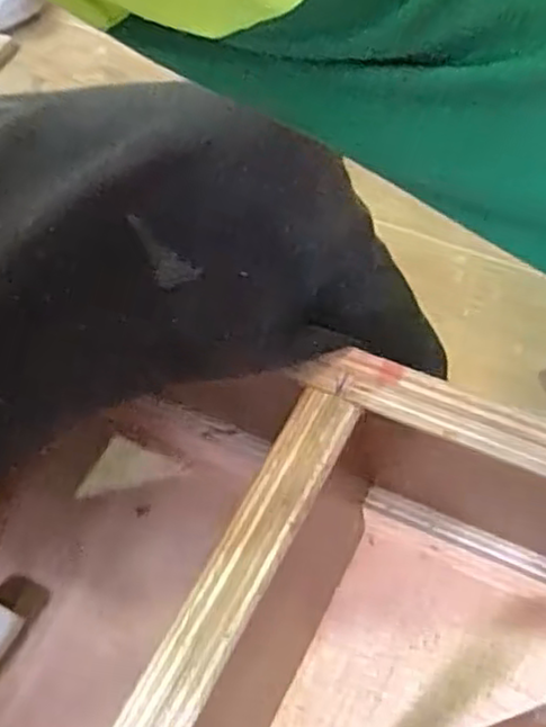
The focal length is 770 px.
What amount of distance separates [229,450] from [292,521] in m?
0.199

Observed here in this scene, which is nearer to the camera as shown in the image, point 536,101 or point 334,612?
point 536,101

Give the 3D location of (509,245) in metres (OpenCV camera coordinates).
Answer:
(0.093, -0.046, 0.297)

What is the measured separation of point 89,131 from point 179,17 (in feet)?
0.541

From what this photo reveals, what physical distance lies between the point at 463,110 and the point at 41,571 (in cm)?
45.9

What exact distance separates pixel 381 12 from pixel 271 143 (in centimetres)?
17.0

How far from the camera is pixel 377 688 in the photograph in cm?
48.6

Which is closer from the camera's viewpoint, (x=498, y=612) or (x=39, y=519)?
(x=498, y=612)

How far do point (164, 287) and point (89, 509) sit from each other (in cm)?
25.8

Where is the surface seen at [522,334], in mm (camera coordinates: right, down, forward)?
(295, -33, 888)

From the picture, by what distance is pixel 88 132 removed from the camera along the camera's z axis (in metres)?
0.383

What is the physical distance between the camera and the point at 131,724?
0.360 m

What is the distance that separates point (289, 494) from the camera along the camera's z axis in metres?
0.413

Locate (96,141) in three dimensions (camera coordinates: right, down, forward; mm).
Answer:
(-84, -106, 382)

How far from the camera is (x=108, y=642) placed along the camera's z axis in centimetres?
53.9

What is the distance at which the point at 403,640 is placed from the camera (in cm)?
49.9

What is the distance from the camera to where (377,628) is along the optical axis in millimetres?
508

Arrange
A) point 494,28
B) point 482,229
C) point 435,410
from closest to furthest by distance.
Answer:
point 494,28
point 482,229
point 435,410

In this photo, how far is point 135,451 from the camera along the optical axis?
0.607 m

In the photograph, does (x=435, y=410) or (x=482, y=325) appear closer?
(x=435, y=410)

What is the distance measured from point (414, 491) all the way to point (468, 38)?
1.137 ft

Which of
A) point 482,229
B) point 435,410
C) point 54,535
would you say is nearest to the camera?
point 482,229

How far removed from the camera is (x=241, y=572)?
15.47 inches
